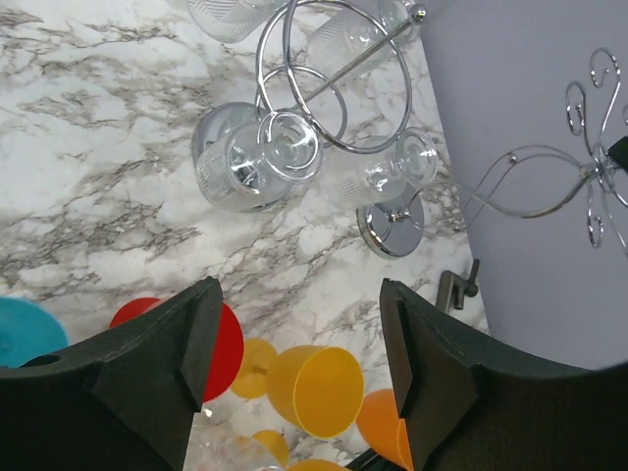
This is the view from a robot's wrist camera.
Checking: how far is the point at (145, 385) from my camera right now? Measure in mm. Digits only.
84

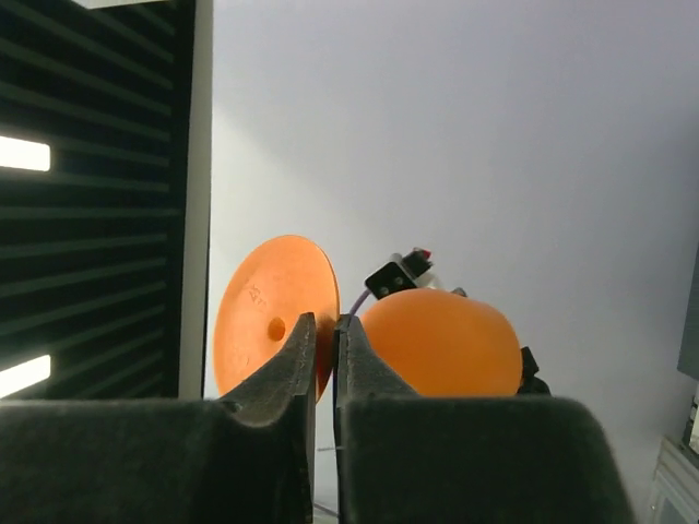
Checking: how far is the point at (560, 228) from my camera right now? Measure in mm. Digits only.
752

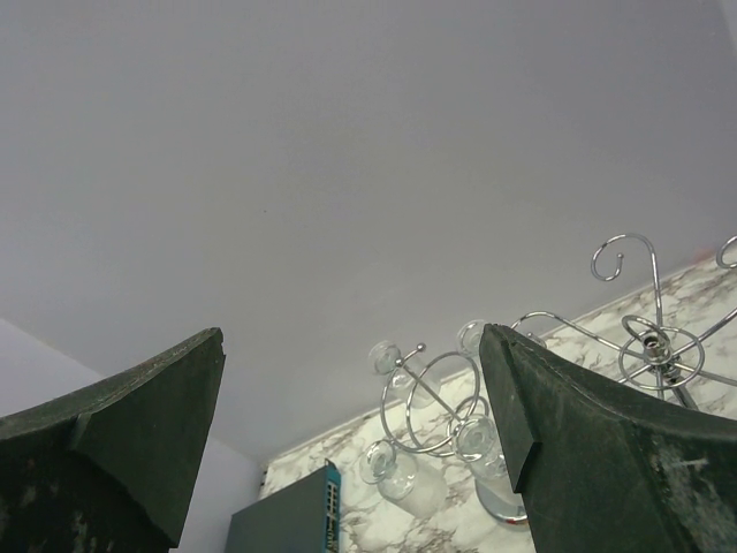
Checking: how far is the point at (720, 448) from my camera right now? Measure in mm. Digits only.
49

